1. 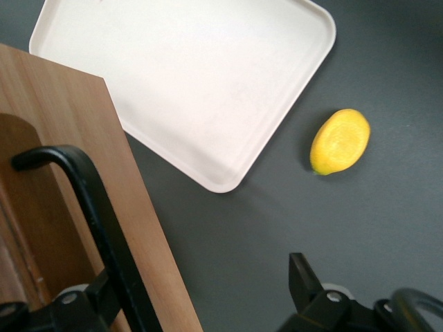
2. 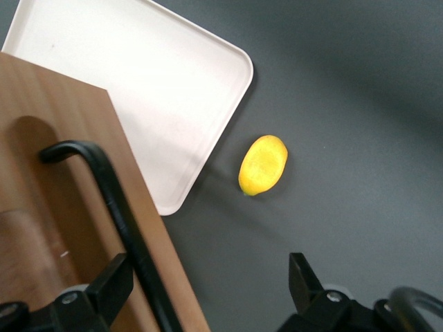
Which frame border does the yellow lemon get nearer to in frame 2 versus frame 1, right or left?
Left

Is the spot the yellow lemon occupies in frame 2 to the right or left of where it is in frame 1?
Left

